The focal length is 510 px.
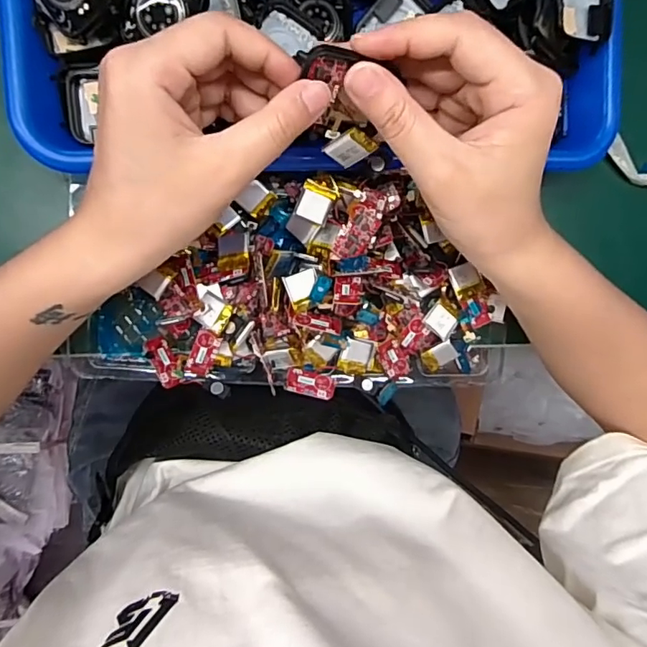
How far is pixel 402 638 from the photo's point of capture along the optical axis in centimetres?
23.7

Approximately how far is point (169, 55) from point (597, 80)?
24.5cm

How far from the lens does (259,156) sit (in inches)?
8.10

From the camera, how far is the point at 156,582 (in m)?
0.252

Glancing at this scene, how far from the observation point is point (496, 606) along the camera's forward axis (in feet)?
0.841

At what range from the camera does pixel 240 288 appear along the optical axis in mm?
294

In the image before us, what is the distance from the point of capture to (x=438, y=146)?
0.211m

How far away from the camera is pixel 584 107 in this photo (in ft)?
0.996

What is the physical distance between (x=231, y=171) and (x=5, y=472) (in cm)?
79.8

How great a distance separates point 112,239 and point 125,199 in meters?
0.018

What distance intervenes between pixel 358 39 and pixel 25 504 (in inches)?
33.34

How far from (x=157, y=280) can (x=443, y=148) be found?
0.166 metres

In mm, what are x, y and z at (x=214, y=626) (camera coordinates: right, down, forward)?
(-50, 137, 233)

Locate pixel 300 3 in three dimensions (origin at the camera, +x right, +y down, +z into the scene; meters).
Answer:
(-0.012, -0.172, 0.275)

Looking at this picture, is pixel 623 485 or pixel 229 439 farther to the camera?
pixel 229 439

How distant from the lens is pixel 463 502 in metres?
0.316

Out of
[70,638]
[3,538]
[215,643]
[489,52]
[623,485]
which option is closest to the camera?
[489,52]

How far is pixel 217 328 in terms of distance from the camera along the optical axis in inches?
11.20

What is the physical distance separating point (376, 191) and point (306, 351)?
100 millimetres

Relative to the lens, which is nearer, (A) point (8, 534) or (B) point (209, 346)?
(B) point (209, 346)

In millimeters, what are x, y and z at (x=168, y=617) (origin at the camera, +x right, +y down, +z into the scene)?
(-69, 132, 230)

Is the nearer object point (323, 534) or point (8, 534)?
point (323, 534)

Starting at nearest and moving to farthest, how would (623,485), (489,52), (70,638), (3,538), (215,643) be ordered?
(489,52)
(215,643)
(70,638)
(623,485)
(3,538)
